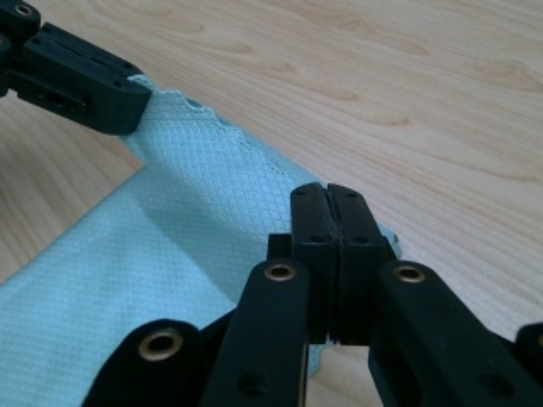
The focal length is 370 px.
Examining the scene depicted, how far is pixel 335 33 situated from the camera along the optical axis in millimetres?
245

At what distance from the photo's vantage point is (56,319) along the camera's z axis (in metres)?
0.156

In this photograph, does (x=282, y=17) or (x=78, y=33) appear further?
(x=78, y=33)

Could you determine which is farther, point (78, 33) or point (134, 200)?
point (78, 33)

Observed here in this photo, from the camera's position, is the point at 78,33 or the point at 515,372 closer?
the point at 515,372

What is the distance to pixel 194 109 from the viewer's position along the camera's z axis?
141mm

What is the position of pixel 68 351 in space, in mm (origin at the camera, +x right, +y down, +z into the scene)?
(-79, 58, 148)

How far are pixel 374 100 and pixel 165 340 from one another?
0.181 m

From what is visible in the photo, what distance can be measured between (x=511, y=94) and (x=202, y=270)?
18.4 centimetres

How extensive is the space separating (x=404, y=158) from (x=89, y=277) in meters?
0.155

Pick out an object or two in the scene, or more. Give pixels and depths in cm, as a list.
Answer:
- cloth (146, 280): 15.8 cm

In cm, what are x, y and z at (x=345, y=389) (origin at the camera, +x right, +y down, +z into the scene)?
(2.6, 6.4, 12.6)

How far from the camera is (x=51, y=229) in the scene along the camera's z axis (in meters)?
0.186

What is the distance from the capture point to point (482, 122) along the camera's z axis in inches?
7.20

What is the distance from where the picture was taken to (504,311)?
0.131m

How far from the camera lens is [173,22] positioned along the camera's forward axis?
0.922 feet

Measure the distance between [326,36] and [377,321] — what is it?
21.9 centimetres

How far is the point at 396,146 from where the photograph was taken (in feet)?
0.599
